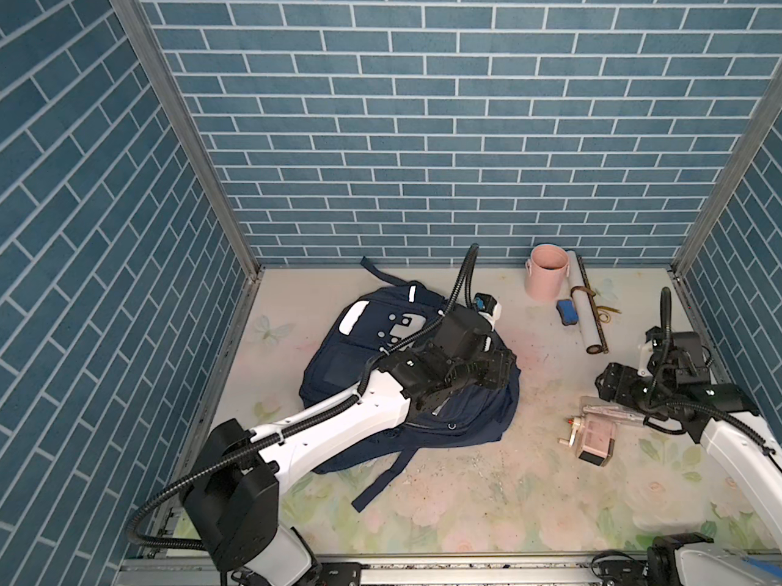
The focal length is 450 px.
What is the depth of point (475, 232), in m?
1.185
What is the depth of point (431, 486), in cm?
86.6
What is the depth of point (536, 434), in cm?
93.6
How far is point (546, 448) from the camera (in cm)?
91.7
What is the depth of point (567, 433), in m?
0.939
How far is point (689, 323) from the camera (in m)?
1.136
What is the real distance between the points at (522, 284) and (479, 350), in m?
0.610
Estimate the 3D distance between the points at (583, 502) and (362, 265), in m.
0.798
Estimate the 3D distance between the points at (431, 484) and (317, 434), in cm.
45.3
